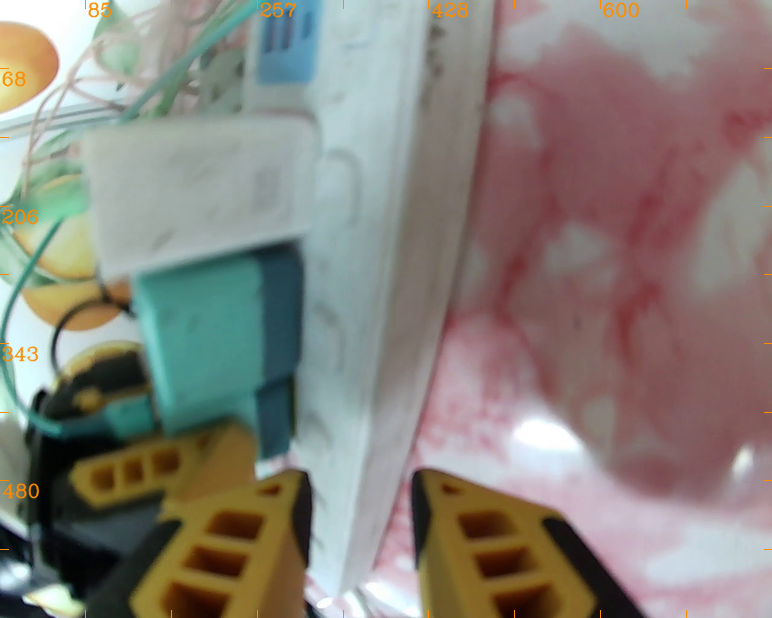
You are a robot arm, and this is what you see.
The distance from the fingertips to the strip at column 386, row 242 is 6 cm.
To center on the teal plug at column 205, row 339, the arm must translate left.
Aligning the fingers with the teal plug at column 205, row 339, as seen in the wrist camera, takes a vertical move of 3 cm up.
